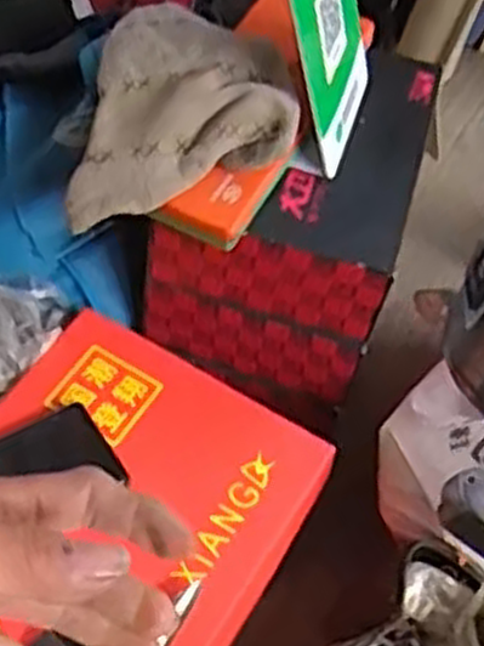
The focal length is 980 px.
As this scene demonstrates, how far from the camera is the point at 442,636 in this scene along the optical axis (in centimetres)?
64.4

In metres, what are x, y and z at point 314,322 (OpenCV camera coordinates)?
(0.050, 0.000, 0.683)

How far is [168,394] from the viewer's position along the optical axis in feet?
2.257

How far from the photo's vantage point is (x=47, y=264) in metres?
0.707

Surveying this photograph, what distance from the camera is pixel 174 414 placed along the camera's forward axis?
67.8 cm

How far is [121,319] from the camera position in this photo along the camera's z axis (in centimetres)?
73.0

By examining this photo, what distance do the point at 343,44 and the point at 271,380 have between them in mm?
242

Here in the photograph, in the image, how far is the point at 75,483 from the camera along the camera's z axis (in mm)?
346

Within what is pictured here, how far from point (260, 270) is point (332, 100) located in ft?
0.384

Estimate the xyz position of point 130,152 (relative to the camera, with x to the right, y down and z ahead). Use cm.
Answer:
(-6.8, -10.3, 60.6)

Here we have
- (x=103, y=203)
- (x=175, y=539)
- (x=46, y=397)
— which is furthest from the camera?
(x=46, y=397)

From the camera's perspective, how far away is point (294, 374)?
72.6 cm

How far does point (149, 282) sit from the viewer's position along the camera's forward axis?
69.1cm

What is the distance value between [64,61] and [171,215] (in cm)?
14.9

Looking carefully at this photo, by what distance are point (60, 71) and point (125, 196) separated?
0.131 meters

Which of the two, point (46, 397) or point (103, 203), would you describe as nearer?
point (103, 203)

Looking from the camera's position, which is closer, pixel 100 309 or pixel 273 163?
pixel 273 163

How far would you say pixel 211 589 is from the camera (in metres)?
0.609

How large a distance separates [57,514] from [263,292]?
0.353 meters

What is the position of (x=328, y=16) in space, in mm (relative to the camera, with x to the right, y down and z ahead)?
(54, -192, 641)

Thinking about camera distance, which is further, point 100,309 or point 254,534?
point 100,309

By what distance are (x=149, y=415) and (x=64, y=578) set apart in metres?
0.381

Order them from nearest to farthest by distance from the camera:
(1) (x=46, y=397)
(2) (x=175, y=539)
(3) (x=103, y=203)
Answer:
(2) (x=175, y=539), (3) (x=103, y=203), (1) (x=46, y=397)
